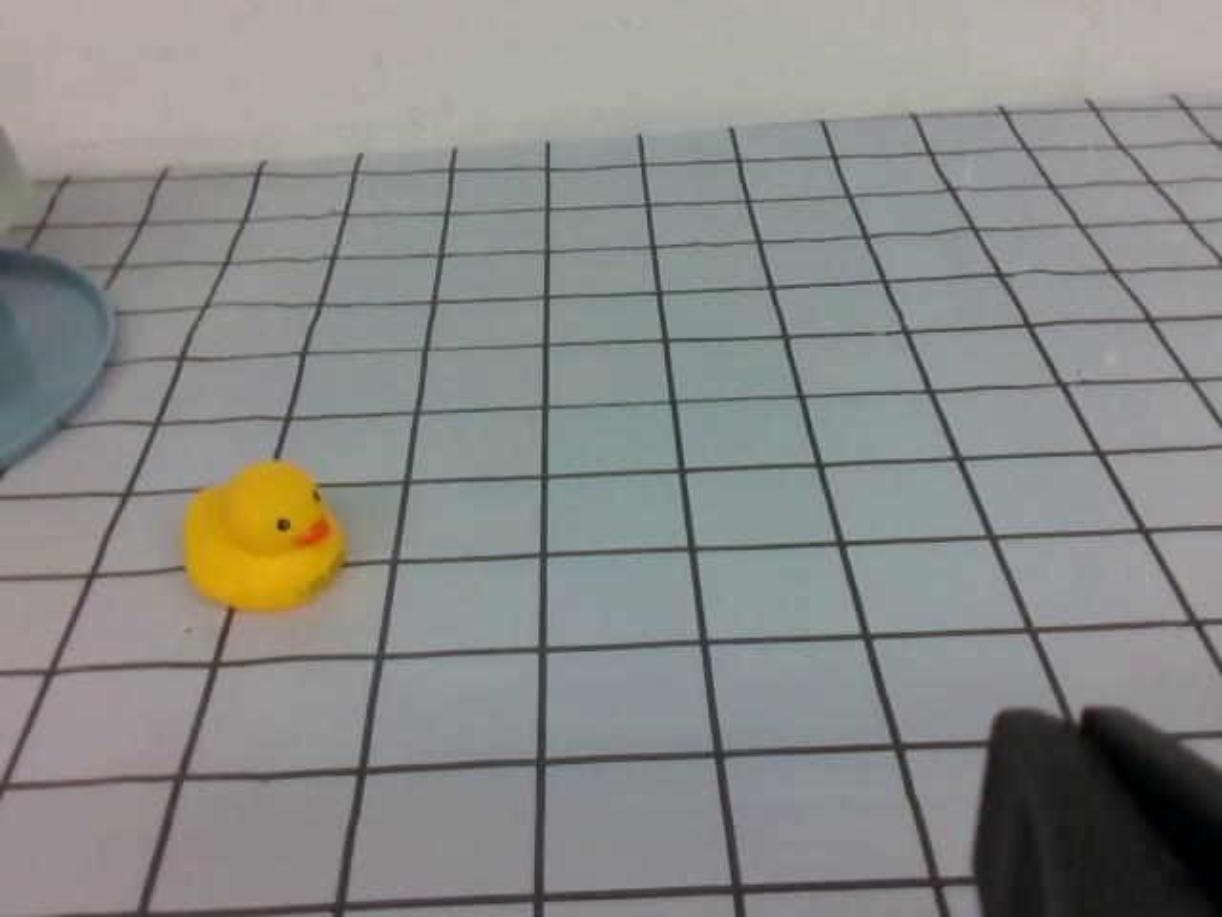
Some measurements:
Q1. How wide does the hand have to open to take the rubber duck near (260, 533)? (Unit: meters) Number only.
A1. 0.044

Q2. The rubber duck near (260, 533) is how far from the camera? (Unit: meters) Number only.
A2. 0.319

